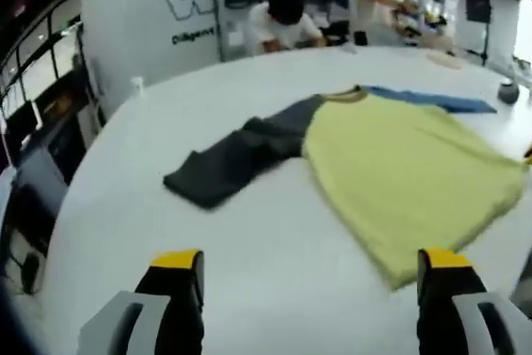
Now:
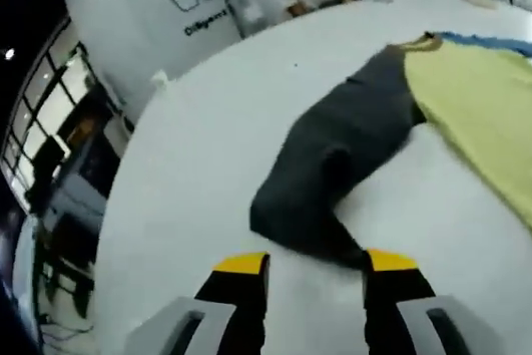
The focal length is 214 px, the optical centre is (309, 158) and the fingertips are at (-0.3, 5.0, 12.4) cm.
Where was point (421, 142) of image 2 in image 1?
[288, 172]
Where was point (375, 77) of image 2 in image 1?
[285, 119]
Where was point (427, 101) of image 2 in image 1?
[311, 143]
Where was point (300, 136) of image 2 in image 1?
[209, 153]
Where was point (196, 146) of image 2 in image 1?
[147, 150]
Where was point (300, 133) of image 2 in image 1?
[209, 152]
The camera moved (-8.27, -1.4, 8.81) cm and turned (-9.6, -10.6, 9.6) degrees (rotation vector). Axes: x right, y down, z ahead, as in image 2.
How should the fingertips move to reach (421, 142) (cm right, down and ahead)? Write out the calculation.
Same point in image 1: (288, 172)
Lens distortion: too large to triangulate
Depth ~ 19.1 cm
Right of the camera ~ 11.1 cm
Down from the camera ~ -1.5 cm
From the fingertips = (right, down, depth) - fingertips = (11.1, -1.5, 19.1) - (-0.3, 5.0, 12.4) = (11.4, -6.5, 6.7) cm
Would the fingertips close on that exact spot? no
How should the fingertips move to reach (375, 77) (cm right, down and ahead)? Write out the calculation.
Same point in image 1: (285, 119)
Lens distortion: too large to triangulate
Depth ~ 27.9 cm
Right of the camera ~ 9.4 cm
Down from the camera ~ -11.5 cm
From the fingertips = (right, down, depth) - fingertips = (9.4, -11.5, 27.9) - (-0.3, 5.0, 12.4) = (9.7, -16.5, 15.5) cm
Would the fingertips close on that exact spot? no
